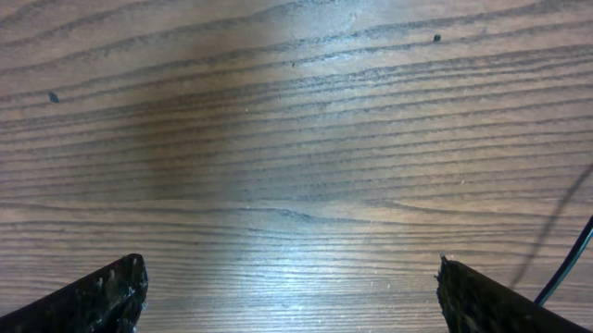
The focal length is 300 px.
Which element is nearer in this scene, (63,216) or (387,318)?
(63,216)

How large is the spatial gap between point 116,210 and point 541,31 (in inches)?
10.31

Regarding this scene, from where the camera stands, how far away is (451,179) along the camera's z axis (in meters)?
0.190

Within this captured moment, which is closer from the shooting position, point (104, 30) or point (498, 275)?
point (104, 30)

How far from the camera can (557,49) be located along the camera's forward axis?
168mm

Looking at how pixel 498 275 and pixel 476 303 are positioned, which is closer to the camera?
pixel 476 303

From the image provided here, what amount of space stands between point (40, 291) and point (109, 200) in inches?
3.30

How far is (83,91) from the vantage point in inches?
6.06

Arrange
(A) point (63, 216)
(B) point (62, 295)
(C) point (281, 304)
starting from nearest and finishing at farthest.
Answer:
(B) point (62, 295)
(A) point (63, 216)
(C) point (281, 304)

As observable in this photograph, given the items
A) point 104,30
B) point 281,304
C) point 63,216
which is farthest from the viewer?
point 281,304

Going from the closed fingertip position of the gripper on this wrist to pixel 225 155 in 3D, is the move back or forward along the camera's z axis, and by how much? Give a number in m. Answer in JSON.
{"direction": "forward", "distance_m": 0.077}

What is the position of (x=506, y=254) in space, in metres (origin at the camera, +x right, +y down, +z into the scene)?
(0.150, 0.063, 0.214)

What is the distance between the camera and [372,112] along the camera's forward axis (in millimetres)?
171

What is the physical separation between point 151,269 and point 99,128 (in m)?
0.094

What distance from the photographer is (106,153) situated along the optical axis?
165 millimetres

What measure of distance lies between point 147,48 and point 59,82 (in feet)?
0.160

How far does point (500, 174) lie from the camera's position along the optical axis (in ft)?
0.628

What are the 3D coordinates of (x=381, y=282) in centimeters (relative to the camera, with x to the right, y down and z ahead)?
(5.9, 8.2, 21.3)

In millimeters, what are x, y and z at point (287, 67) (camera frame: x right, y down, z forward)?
(-5, -53, 159)

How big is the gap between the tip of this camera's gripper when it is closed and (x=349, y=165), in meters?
0.098

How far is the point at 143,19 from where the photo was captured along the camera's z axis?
146 millimetres

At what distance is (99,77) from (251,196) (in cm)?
10.2

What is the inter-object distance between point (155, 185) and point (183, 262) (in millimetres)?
55

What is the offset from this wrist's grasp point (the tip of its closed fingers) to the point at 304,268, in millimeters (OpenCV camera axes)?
(6, 35, 107)

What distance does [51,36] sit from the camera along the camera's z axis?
14.5 cm

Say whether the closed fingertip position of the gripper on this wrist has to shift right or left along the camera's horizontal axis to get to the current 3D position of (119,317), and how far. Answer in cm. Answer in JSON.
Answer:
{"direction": "left", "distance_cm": 4.8}

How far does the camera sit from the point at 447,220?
200 mm
